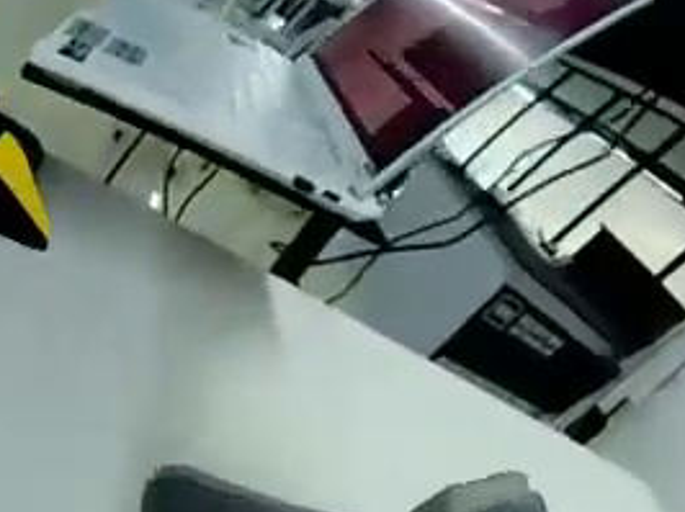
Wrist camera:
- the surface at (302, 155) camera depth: 37.9 cm.
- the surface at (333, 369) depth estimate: 46.0 cm.
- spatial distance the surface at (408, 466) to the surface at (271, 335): 15.3 cm.
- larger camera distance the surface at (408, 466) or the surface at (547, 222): The surface at (547, 222).
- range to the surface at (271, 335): 43.8 cm.
